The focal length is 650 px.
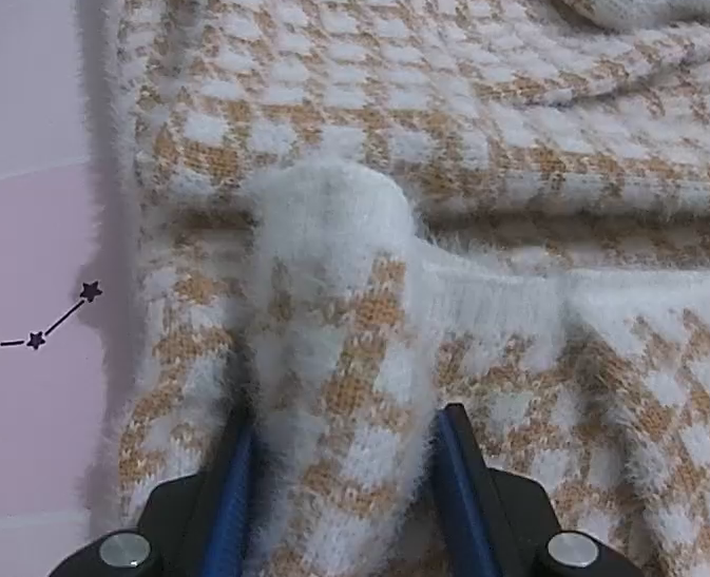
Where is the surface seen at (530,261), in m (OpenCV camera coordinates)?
(0.036, -0.006, 0.131)

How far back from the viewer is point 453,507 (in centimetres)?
9.1

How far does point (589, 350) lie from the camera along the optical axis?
0.366ft

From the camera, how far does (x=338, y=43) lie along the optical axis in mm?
149

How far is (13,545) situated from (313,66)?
4.92 inches

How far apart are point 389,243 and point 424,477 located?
0.126 ft

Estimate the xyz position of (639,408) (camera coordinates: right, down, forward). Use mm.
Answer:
(50, 21, 105)

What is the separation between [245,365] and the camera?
10.8cm

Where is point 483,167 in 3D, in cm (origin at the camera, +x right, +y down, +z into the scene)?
(2.5, -2.4, 12.5)

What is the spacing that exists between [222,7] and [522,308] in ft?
0.32

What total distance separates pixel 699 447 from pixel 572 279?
0.04 m

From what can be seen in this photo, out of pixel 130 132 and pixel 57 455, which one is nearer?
pixel 57 455

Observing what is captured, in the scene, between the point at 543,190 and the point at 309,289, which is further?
the point at 543,190

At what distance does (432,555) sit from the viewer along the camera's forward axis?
3.81 inches

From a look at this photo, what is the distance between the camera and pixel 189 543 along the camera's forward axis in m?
0.08

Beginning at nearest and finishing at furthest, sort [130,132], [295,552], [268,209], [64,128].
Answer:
[295,552], [268,209], [130,132], [64,128]

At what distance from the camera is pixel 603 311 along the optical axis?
0.376ft

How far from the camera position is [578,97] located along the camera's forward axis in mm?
154

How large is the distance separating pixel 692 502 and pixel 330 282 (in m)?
0.07

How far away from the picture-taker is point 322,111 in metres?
0.13

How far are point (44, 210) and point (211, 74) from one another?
6.8cm

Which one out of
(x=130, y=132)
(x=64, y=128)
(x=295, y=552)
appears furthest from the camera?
(x=64, y=128)

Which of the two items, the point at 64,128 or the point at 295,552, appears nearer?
the point at 295,552
